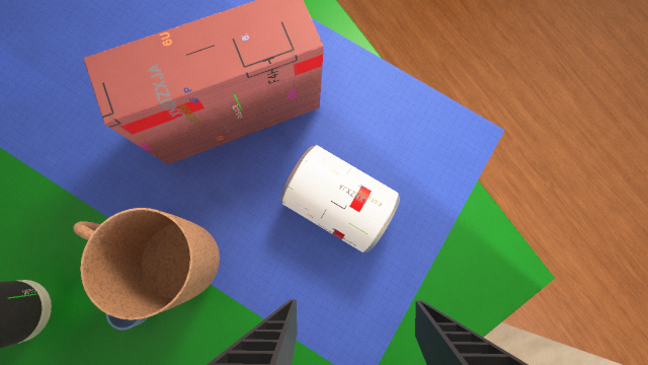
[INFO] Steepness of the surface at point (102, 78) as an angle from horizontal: 0 deg
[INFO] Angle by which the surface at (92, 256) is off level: 90 deg
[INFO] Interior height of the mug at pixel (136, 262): 107 mm
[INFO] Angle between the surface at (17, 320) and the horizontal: 90 deg
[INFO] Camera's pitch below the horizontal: 79 deg
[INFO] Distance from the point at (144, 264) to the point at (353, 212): 243 mm
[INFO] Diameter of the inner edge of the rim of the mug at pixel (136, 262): 88 mm
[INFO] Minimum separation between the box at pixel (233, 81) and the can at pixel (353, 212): 54 mm
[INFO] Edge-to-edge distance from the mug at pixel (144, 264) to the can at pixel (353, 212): 85 mm
